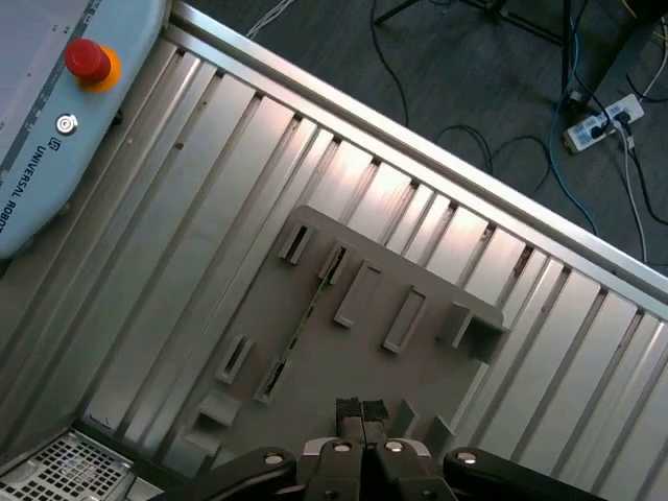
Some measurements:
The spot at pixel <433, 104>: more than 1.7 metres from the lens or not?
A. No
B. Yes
A
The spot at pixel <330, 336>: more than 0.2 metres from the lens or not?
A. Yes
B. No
A
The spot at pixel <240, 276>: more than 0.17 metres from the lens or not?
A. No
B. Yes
B
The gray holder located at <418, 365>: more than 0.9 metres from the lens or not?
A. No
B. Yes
A
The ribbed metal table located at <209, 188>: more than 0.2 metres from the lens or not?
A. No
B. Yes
B
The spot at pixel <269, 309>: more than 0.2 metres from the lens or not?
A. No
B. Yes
B
